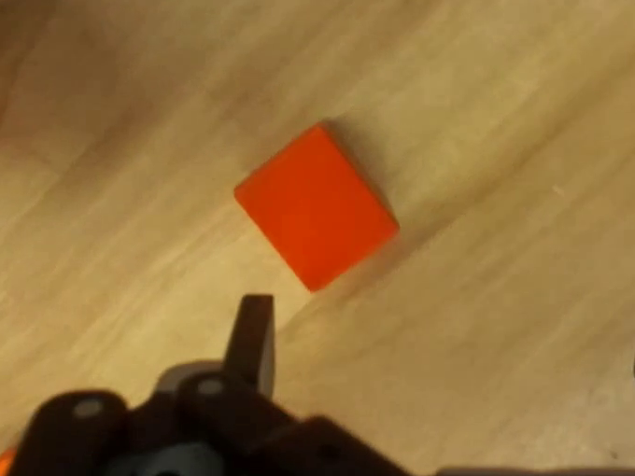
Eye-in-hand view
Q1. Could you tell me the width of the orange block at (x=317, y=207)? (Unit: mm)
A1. The orange block at (x=317, y=207) measures 28 millimeters across.

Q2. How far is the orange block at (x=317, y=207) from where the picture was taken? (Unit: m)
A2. The orange block at (x=317, y=207) is at a depth of 0.17 meters.

